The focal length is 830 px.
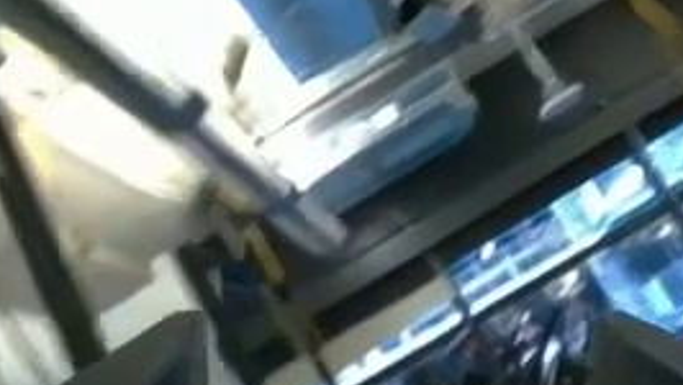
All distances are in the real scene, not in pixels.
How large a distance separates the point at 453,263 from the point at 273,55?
162.3cm

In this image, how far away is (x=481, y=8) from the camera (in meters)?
4.401

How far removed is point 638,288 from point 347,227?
5.155 feet

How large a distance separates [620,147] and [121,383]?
4.623 metres

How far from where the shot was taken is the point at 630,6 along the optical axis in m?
4.600

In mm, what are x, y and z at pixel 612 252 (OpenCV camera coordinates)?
(1405, 315, 4324)

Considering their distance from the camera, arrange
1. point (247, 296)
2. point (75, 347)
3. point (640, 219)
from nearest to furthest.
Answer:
point (75, 347), point (247, 296), point (640, 219)

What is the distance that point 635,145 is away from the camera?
442.6 cm

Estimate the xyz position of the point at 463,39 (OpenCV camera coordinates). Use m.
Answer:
(0.649, -0.810, 4.463)

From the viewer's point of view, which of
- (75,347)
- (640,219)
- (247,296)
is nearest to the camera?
(75,347)

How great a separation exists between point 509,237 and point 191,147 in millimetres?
2068

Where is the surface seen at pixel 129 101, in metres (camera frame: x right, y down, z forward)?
(-0.669, -0.287, 2.653)

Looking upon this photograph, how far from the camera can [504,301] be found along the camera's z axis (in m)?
4.403

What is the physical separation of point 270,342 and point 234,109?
1.153 metres

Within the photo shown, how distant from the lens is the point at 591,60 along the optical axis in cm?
458.8

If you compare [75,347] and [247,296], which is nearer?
[75,347]

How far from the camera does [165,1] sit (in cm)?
299.2

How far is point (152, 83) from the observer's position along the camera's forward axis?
2.654 m

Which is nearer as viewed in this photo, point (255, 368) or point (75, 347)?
point (75, 347)

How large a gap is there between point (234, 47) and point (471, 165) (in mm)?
1612

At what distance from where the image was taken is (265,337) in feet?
10.528

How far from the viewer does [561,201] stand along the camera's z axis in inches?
175.52
